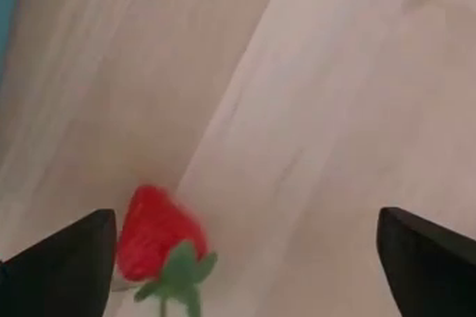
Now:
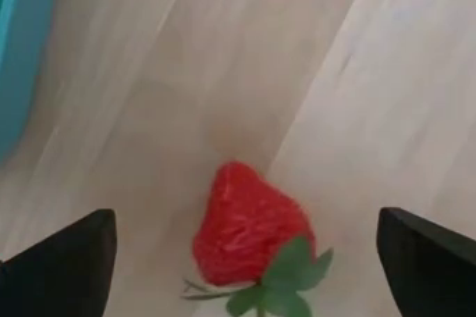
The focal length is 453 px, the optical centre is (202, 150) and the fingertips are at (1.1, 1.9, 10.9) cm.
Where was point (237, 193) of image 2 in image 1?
[145, 210]
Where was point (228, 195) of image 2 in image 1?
[139, 211]
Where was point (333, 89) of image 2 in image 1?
[226, 125]
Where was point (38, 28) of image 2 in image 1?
out of view
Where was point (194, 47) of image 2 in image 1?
[119, 92]
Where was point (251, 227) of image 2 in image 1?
[153, 236]
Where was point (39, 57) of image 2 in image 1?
out of view
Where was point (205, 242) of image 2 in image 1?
[122, 247]
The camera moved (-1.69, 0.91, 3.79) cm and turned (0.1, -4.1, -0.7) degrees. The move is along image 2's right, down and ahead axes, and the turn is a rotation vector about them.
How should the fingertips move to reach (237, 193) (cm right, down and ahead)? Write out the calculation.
Match in image 1: (145, 210)
Lens distortion: small
Corrected for the turn = (145, 210) rotated by (-0.1, 4.1, 0.7) degrees = (177, 210)
Disparity in x = 177 − 237 = -60 px
Pixels from centre = 177 − 202 = -25 px
Depth = (focal length × move right − pixels from centre × move ahead) / disparity = (453 × (-1.69) − (-25) × 3.79) / (-60) = (-765.57 − (-94.75)) / (-60) = -670.82 / (-60) = 11.2 cm
Right of the camera = (x − centre x) × depth / focal length = (237 − 202) × 11.2 / 453 = 0.9 cm
Down from the camera = (y − centre y) × depth / focal length = (193 − 150) × 11.2 / 453 = 1.1 cm
Offset = (right, down, depth) − fingertips = (0.9, 1.1, 11.2) − (1.1, 1.9, 10.9) = (-0.2, -0.8, 0.3) cm
Between the fingers? maybe
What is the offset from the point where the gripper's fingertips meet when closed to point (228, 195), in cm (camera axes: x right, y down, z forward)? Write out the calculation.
Match in image 1: (139, 211)
Lens distortion: small
Corrected for the turn = (139, 211) rotated by (-0.1, 4.1, 0.7) degrees = (171, 211)
Disparity in x = 171 − 228 = -57 px
Pixels from centre = 171 − 202 = -31 px
Depth = (focal length × move right − pixels from centre × move ahead) / disparity = (453 × (-1.69) − (-31) × 3.79) / (-57) = (-765.57 − (-117.49)) / (-57) = -648.08 / (-57) = 11.4 cm
Right of the camera = (x − centre x) × depth / focal length = (228 − 202) × 11.4 / 453 = 0.7 cm
Down from the camera = (y − centre y) × depth / focal length = (195 − 150) × 11.4 / 453 = 1.1 cm
Offset = (right, down, depth) − fingertips = (0.7, 1.1, 11.4) − (1.1, 1.9, 10.9) = (-0.4, -0.8, 0.5) cm
Between the fingers? maybe
